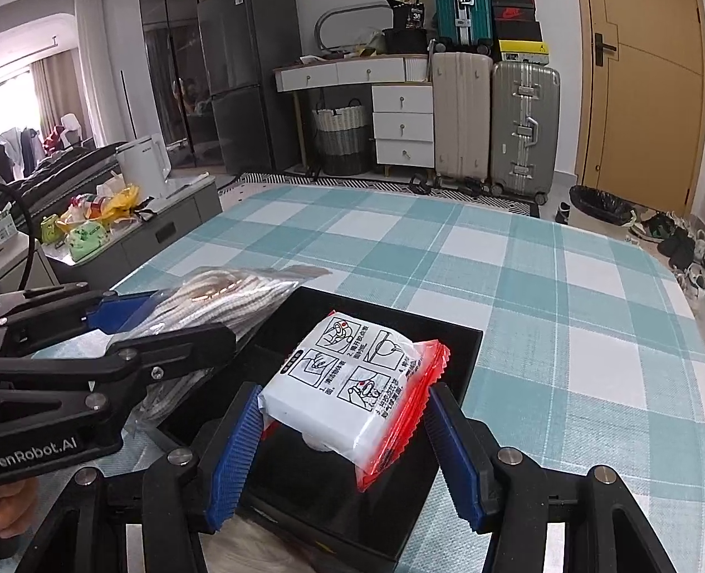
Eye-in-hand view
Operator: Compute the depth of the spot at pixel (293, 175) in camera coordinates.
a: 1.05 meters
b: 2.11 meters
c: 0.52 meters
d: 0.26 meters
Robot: b
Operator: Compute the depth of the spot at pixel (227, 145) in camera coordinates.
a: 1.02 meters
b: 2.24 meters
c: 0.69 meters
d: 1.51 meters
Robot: b
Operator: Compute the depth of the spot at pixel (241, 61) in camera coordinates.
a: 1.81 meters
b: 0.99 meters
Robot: a
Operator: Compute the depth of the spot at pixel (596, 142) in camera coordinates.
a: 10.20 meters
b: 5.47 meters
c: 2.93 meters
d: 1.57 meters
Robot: d
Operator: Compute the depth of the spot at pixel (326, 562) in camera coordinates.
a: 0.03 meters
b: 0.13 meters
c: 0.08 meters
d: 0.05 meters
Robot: b
